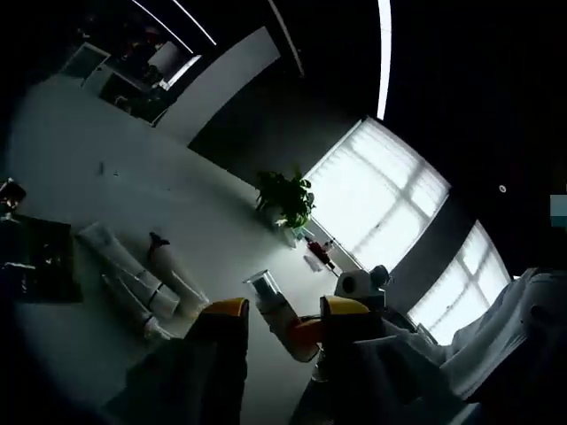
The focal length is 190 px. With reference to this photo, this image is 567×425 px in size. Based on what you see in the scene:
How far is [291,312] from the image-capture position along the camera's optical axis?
0.178 meters

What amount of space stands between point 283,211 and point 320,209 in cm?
163.1

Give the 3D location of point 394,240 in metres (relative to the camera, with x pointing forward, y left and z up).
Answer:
(2.188, -1.440, -0.371)

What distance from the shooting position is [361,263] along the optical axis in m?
2.271

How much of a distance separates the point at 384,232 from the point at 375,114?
1.881 m

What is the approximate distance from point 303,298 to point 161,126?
282.3 cm

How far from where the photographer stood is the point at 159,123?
78.60 inches

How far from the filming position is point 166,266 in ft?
0.768

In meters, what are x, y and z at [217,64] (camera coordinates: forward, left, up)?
(1.917, 0.996, 2.132)

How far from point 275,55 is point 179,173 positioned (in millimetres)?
3137

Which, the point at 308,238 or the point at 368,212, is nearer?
the point at 308,238

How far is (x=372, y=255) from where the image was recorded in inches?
88.42

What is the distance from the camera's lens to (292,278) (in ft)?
2.271

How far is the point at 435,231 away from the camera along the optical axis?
1.985 metres

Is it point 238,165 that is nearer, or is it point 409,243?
point 409,243

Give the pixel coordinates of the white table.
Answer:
[106, 178]

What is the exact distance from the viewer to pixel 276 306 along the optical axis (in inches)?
6.91

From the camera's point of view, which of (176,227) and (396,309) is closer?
(176,227)
